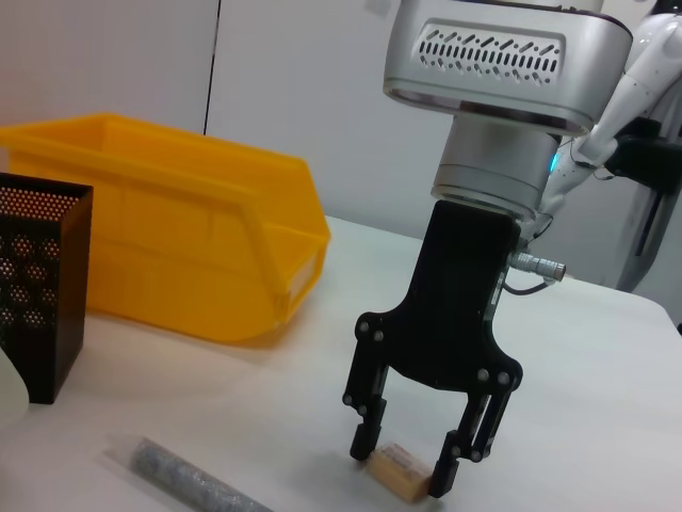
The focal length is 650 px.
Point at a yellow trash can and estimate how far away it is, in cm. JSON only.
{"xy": [211, 232], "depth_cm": 43.2}
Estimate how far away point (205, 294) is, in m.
0.45
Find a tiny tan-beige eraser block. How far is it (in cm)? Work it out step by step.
Location: (401, 472)
Endpoints: (374, 452), (427, 492)
Size in the image = sqrt((427 - 374)^2 + (492 - 452)^2) = 66 px
True size: about 3.4 cm
Depth = focal length * true size / size in the image = 650 * 3.4 / 66 = 33.5 cm
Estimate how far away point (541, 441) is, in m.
0.43
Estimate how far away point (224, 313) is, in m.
0.45
